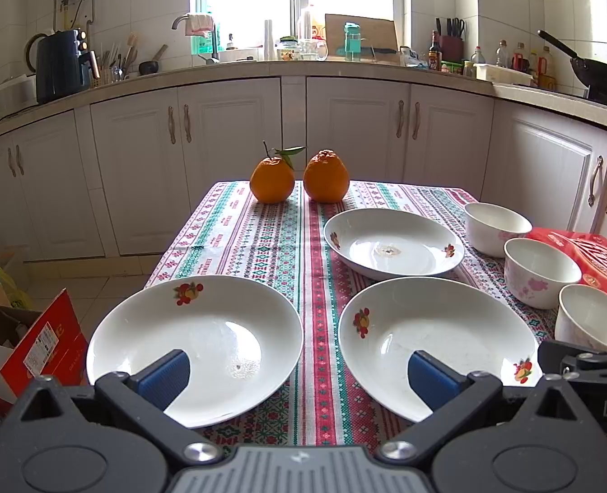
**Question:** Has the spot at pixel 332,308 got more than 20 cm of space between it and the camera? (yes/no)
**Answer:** Yes.

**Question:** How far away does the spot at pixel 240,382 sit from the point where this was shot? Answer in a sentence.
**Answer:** It's roughly 24.1 cm from the lens.

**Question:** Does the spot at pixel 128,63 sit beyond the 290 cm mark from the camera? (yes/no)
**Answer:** No.

